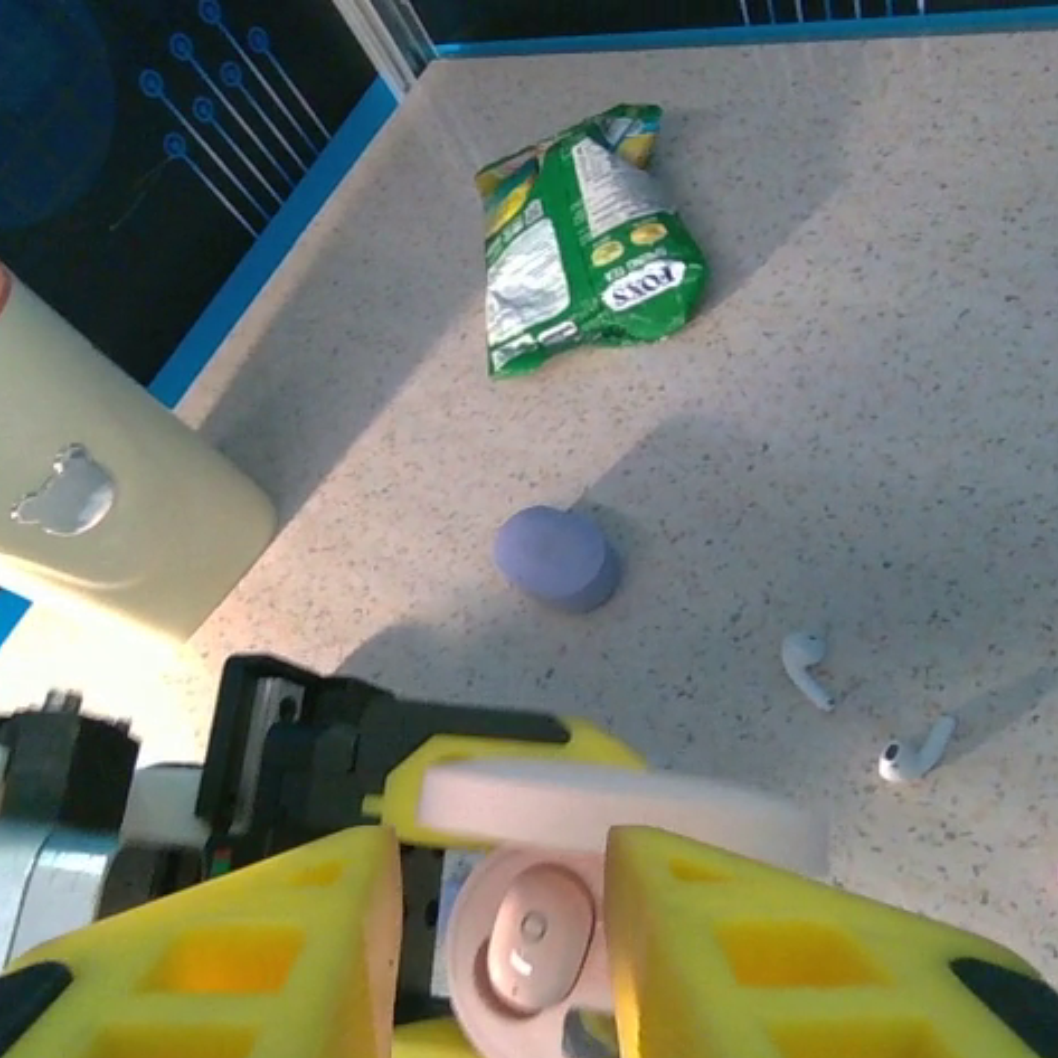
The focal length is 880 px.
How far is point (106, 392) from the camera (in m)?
0.426
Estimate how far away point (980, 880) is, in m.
0.285
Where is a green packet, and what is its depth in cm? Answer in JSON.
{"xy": [591, 258], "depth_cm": 46.9}
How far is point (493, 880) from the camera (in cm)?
14.0
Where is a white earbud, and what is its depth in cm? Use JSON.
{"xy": [806, 649], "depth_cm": 33.8}
